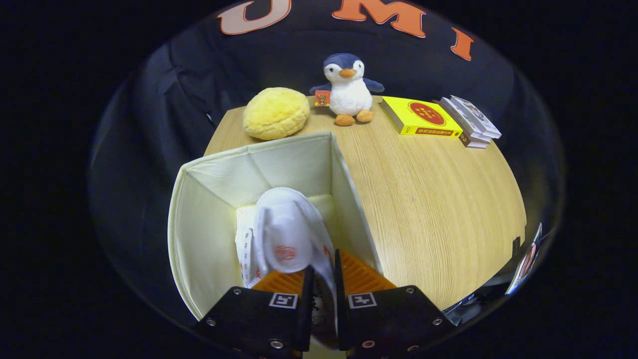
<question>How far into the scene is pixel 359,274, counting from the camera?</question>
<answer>roughly 10 centimeters</answer>
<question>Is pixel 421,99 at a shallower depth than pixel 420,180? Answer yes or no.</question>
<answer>no</answer>
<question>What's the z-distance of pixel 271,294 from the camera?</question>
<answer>roughly 7 centimeters</answer>
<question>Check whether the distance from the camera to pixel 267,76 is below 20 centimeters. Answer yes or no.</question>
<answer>no</answer>
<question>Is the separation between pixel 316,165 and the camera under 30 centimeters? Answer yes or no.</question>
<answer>yes</answer>
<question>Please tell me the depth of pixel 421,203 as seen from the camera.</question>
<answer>roughly 30 centimeters</answer>
